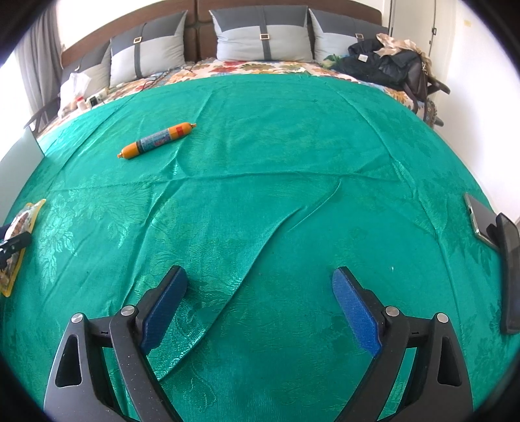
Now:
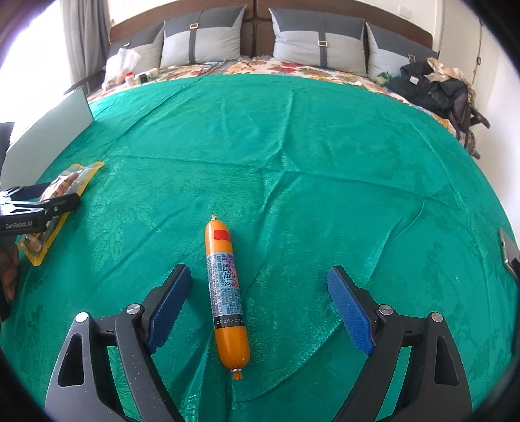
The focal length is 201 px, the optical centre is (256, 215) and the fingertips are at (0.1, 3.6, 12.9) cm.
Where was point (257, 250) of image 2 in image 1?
[136, 262]
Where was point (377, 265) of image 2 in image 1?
[252, 268]
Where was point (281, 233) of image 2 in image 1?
[155, 243]
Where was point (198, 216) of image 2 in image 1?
[99, 237]
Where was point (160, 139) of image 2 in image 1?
[85, 169]
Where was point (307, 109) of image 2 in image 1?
[219, 108]
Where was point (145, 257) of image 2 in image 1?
[67, 278]
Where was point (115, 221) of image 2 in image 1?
[51, 250]
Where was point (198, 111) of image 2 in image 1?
[120, 133]
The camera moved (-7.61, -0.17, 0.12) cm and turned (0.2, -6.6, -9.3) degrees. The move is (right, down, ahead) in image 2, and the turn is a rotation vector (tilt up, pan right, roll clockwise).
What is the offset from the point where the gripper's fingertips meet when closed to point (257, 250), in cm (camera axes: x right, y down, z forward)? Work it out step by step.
Match in image 1: (136, 262)
Lens distortion: too large to triangulate
Depth by eye: about 12.9 cm
Right of the camera = (x - centre x) * depth / focal length = (257 - 256) * 12.9 / 201 = 0.1 cm
Down from the camera = (y - centre y) * depth / focal length = (250 - 215) * 12.9 / 201 = 2.2 cm
From the fingertips = (right, down, depth) - fingertips = (0.1, 2.2, 12.9) - (0.1, 3.6, 12.9) = (0.0, -1.4, 0.0) cm
Would closing now pinch that exact spot? maybe
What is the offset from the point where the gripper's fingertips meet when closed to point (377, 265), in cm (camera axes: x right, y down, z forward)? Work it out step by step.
Match in image 1: (252, 268)
Lens distortion: too large to triangulate
Depth by eye: about 11.8 cm
Right of the camera: about 8.3 cm
Down from the camera: about 3.5 cm
From the fingertips = (right, down, depth) - fingertips = (8.3, 3.5, 11.8) - (0.1, 3.6, 12.9) = (8.2, -0.1, -1.1) cm
Would closing now pinch that exact spot? no
